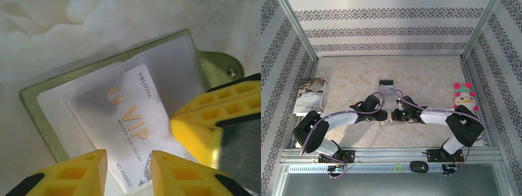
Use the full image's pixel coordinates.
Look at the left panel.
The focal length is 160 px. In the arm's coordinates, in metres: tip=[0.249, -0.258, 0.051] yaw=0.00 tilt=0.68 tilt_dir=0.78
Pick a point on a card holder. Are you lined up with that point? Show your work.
Card holder: pixel (41, 106)
Going straight down, the gripper lands at: (112, 147)
Offset right in the image ≈ -0.044 m
Offset up in the image ≈ 0.030 m
Image right, in the arm's axes = (cos(yaw), sin(yaw)) = (cos(0.00), sin(0.00)) = (1.000, 0.000)
Image up, in the arm's axes = (-sin(yaw), cos(yaw)) = (0.000, 1.000)
Move = offset right * image right + offset up * image up = -0.044 * (1.000, 0.000) + 0.030 * (0.000, 1.000) = (-0.044, 0.030) m
New position = tip + move = (0.249, -0.258) + (-0.044, 0.030) = (0.205, -0.228) m
Distance to move = sqrt((-0.044)^2 + 0.030^2) = 0.053 m
Lined up (within 0.02 m)? 0.053 >= 0.02, so no
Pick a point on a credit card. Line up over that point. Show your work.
Credit card: pixel (134, 123)
Going straight down, the gripper lands at: (112, 147)
Offset right in the image ≈ 0.014 m
Offset up in the image ≈ 0.018 m
Image right, in the arm's axes = (cos(yaw), sin(yaw)) = (cos(0.00), sin(0.00)) = (1.000, 0.000)
Image up, in the arm's axes = (-sin(yaw), cos(yaw)) = (0.000, 1.000)
Move = offset right * image right + offset up * image up = 0.014 * (1.000, 0.000) + 0.018 * (0.000, 1.000) = (0.014, 0.018) m
New position = tip + move = (0.249, -0.258) + (0.014, 0.018) = (0.263, -0.240) m
Distance to move = sqrt(0.014^2 + 0.018^2) = 0.023 m
Lined up before moving (within 0.02 m)? 0.023 >= 0.02, so no
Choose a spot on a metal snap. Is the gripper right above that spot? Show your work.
Metal snap: pixel (231, 72)
Going straight down, the gripper lands at: (112, 147)
Offset right in the image ≈ 0.147 m
Offset up in the image ≈ 0.066 m
Image right, in the arm's axes = (cos(yaw), sin(yaw)) = (cos(0.00), sin(0.00)) = (1.000, 0.000)
Image up, in the arm's axes = (-sin(yaw), cos(yaw)) = (0.000, 1.000)
Move = offset right * image right + offset up * image up = 0.147 * (1.000, 0.000) + 0.066 * (0.000, 1.000) = (0.147, 0.066) m
New position = tip + move = (0.249, -0.258) + (0.147, 0.066) = (0.396, -0.192) m
Distance to move = sqrt(0.147^2 + 0.066^2) = 0.161 m
Lined up (within 0.02 m)? 0.161 >= 0.02, so no
